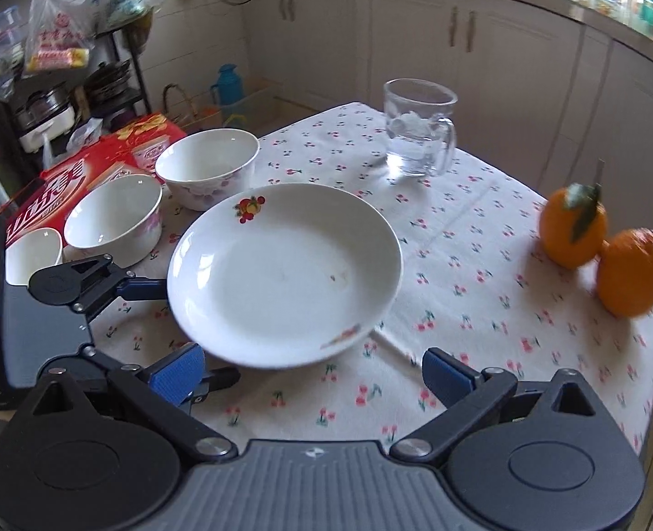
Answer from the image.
Input: Okay, how far behind the surface at 222,164 does the surface at 559,48 sit? No need to be exact.
Output: Roughly 26 cm.
Input: Okay, how far behind the surface at 446,331 does the surface at 494,114 sit? No need to be exact.
Output: Roughly 67 cm.
Input: Okay, how far behind the surface at 38,189 does the surface at 461,11 sit? No need to be exact.
Output: Roughly 33 cm.
Input: Find out if the surface at 387,195 is farther than 90 cm from the camera
Return a boolean.
Output: False
